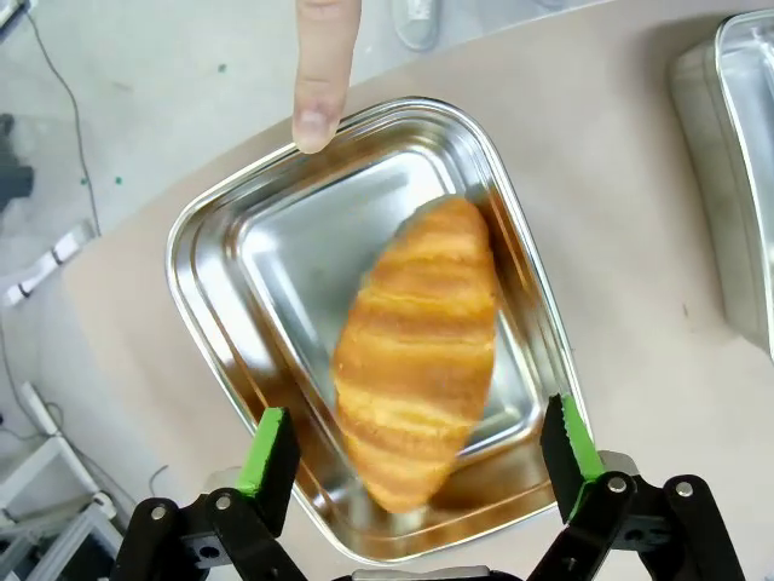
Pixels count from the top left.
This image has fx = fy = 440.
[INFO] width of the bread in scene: 63 mm.
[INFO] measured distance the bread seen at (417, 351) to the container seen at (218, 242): 97 mm.
